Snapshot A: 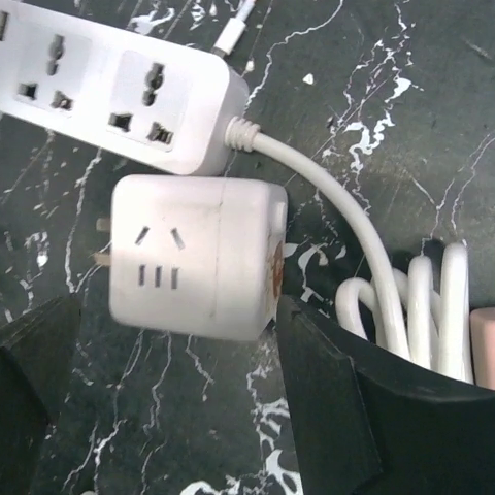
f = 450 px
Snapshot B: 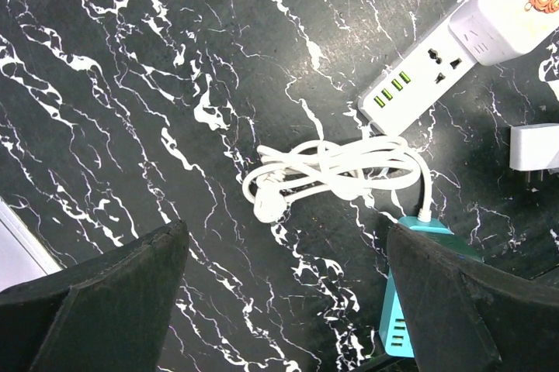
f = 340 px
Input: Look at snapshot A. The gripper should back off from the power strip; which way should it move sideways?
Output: right
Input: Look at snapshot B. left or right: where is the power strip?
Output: right
